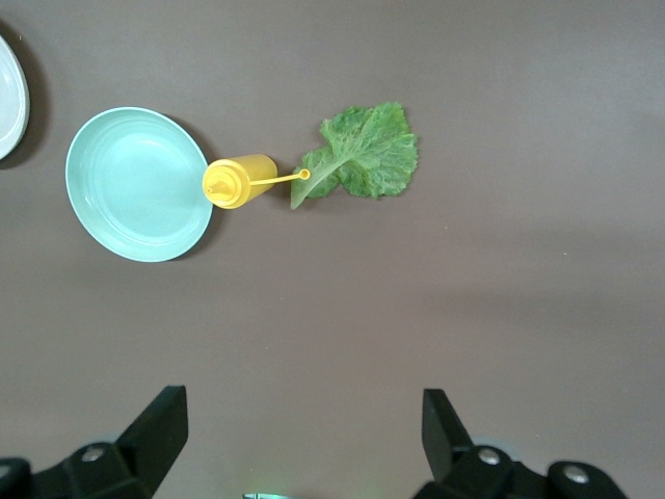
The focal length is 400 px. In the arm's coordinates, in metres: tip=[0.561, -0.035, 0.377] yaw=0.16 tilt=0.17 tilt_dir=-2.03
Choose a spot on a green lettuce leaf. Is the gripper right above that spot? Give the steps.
Green lettuce leaf: at (368, 156)
Going straight down, the gripper lands at: (351, 224)
Gap right in the image: about 0.021 m
Gap up in the image: about 0.087 m
Image right, in the arm's axes = (cos(yaw), sin(yaw)) = (cos(0.16), sin(0.16)) = (0.987, 0.159)
Image up, in the arm's axes = (-sin(yaw), cos(yaw)) = (-0.159, 0.987)
Move = gap right * image right + gap up * image up = 0.021 * (0.987, 0.159) + 0.087 * (-0.159, 0.987) = (0.007, 0.089) m
New position = tip + move = (0.561, -0.035) + (0.007, 0.089) = (0.568, 0.054) m
Length of the move = sqrt(0.007^2 + 0.089^2) = 0.089 m
Lined up (within 0.02 m)? 0.089 >= 0.02, so no
